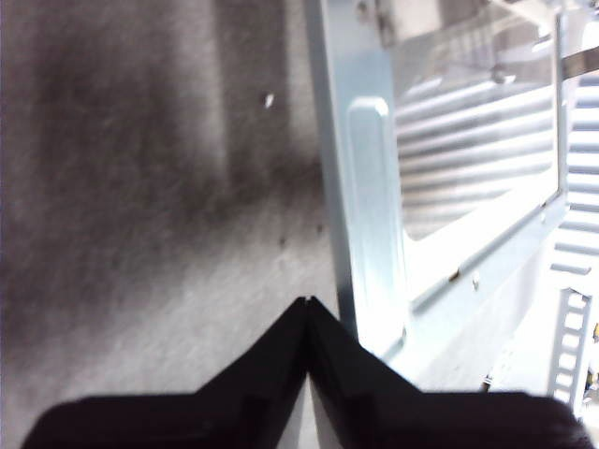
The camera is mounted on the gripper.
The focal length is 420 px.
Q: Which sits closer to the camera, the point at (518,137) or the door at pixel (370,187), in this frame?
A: the door at pixel (370,187)
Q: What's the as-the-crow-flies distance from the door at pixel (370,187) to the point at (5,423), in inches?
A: 5.1 inches
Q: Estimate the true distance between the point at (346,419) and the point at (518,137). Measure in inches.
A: 12.2 inches
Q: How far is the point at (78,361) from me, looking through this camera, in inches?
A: 4.7 inches
